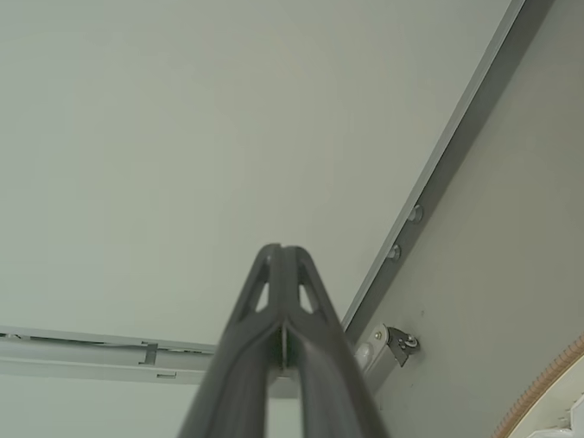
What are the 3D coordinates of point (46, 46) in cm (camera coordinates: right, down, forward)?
(-30.1, -21.2, 49.6)

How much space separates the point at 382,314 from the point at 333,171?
365 millimetres

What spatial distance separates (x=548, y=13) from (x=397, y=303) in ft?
1.747

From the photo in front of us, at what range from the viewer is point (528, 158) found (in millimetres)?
591

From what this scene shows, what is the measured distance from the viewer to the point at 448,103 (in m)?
0.637

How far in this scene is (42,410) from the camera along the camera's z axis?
2.049 feet

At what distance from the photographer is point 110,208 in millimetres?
642

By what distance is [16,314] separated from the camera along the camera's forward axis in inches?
28.11

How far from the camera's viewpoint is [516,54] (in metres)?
0.640

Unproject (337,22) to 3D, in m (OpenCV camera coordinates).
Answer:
(0.058, -0.255, 0.549)

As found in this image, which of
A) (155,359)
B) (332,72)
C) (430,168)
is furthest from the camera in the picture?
(155,359)

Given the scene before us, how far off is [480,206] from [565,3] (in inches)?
11.51

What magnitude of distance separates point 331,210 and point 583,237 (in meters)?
0.350

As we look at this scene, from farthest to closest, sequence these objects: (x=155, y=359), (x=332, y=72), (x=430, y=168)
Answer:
(x=155, y=359), (x=430, y=168), (x=332, y=72)

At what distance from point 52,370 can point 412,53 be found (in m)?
0.752

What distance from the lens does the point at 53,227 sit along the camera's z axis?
2.083ft

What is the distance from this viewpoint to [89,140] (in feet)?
1.883

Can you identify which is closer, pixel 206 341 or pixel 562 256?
pixel 562 256

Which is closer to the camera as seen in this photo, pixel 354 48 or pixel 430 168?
pixel 354 48

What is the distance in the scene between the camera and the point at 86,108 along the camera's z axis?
549 millimetres

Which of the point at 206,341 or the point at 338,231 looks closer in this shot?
the point at 338,231

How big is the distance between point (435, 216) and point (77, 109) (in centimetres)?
60.6

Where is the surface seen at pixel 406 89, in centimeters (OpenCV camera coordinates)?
(16.4, -18.6, 61.5)
